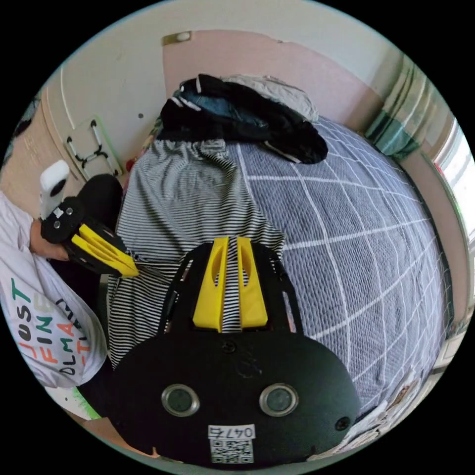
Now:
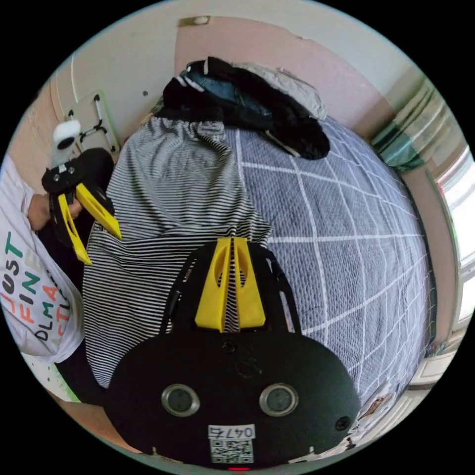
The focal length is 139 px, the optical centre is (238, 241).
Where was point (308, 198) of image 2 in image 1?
[314, 202]
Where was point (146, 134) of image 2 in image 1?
[152, 157]
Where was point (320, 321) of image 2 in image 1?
[341, 319]
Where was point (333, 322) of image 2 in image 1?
[353, 318]
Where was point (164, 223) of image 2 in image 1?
[183, 243]
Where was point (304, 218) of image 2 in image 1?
[313, 222]
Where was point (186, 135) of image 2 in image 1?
[191, 156]
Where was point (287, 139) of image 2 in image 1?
[286, 147]
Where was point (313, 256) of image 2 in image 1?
[327, 257]
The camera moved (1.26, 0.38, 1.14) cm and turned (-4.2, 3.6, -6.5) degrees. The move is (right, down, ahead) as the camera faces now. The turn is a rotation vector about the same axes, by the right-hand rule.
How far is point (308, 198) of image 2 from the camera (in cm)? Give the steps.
Match in image 1: (314, 202)
Lens distortion: too large to triangulate
Depth by eye ≈ 28.1 cm
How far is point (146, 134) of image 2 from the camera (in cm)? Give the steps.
Match in image 1: (152, 157)
Lens distortion: too large to triangulate
Depth by eye ≈ 21.3 cm
